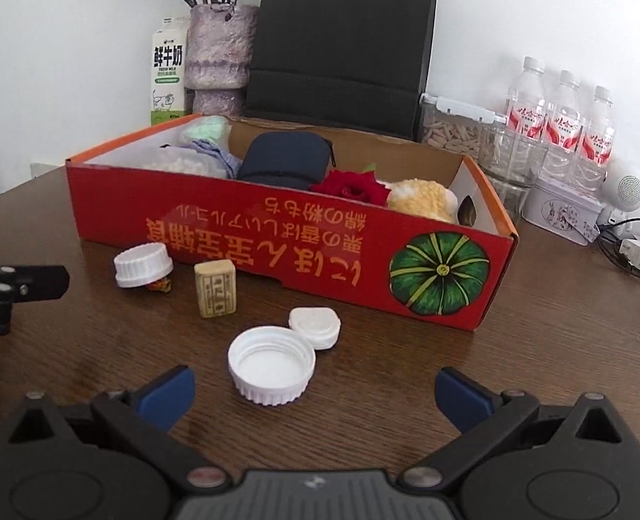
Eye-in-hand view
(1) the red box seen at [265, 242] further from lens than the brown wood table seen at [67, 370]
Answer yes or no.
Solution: Yes
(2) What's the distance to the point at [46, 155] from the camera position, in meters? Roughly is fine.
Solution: 0.94 meters
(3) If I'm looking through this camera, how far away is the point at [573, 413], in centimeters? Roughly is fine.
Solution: 7 centimeters
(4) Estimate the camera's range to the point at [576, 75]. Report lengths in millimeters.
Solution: 406 millimeters
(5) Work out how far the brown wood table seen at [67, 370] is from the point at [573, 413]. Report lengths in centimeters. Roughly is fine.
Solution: 22 centimeters
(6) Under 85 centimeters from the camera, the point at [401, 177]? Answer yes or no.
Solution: Yes
